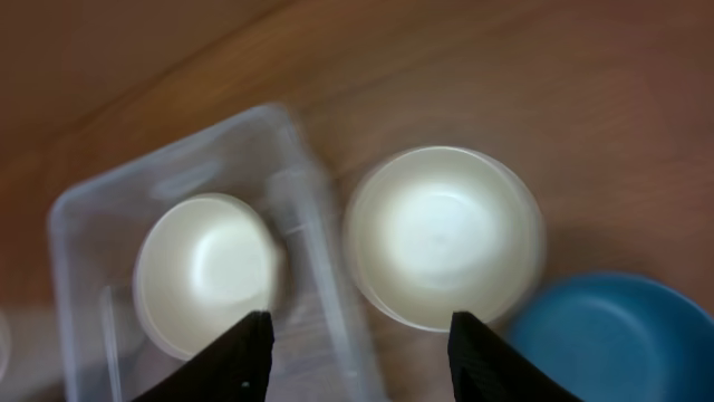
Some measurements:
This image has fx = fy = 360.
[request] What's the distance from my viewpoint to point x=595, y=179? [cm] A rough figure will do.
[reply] 36 centimeters
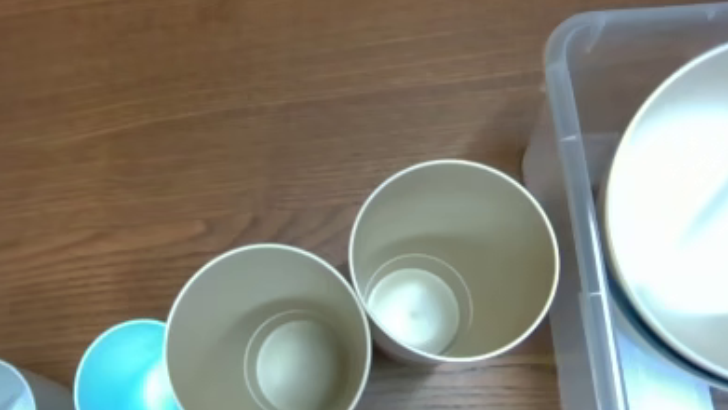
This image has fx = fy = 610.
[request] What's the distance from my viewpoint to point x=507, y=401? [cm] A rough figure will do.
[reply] 41 centimeters
